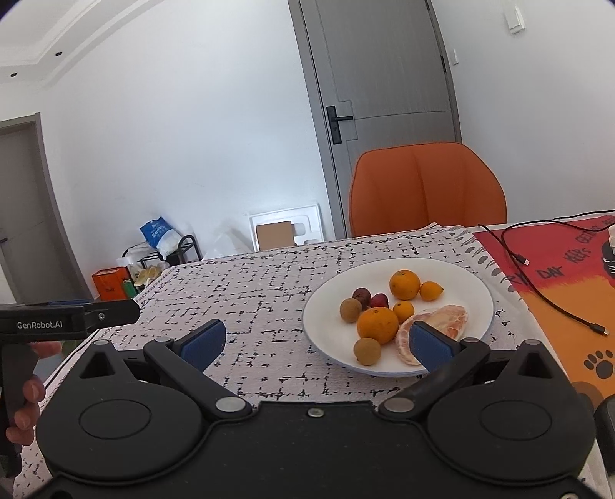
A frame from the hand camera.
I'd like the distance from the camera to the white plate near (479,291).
~28 centimeters
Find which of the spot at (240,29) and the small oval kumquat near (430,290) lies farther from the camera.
the spot at (240,29)
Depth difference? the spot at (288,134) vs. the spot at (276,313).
~126 centimeters
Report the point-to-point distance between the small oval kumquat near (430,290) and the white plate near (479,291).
~6 centimeters
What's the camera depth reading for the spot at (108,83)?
~152 centimeters
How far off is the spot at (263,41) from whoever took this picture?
~140 centimeters
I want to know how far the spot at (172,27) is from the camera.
~135 centimeters
